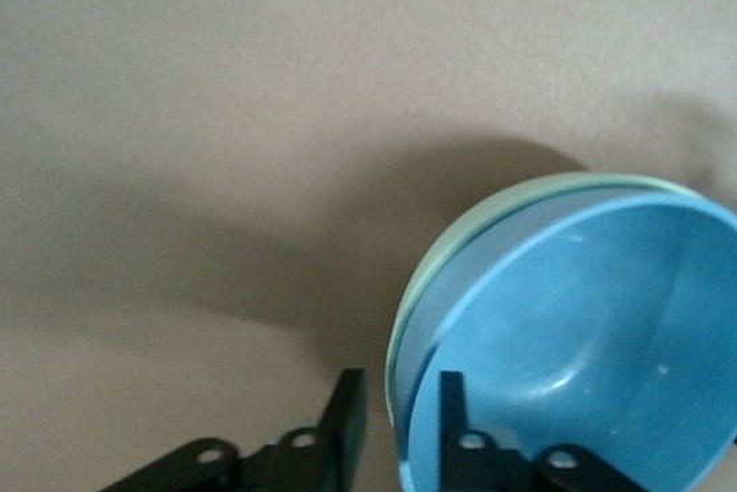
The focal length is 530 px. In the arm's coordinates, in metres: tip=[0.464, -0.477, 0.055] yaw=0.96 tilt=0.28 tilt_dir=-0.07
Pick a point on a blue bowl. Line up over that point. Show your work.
Blue bowl: at (607, 352)
Going straight down, the gripper lands at: (401, 421)
Offset right in the picture ≈ 0.090 m
Offset up in the picture ≈ -0.013 m, ignoring height (the point only appears above the landing spot because of the viewpoint)
Picture right, in the arm's axes = (cos(yaw), sin(yaw)) = (cos(0.96), sin(0.96)) = (0.574, 0.819)
Picture up, in the arm's axes = (-sin(yaw), cos(yaw)) = (-0.819, 0.574)
Move = offset right × picture right + offset up × picture up = 0.090 × (0.574, 0.819) + (-0.013) × (-0.819, 0.574) = (0.062, 0.066) m
Goal = tip + move = (0.464, -0.477) + (0.062, 0.066) = (0.526, -0.411) m
Length of the move = √(0.062² + 0.066²) = 0.091 m
Lined up already (within 0.02 m)? 0.091 ≥ 0.02, so no
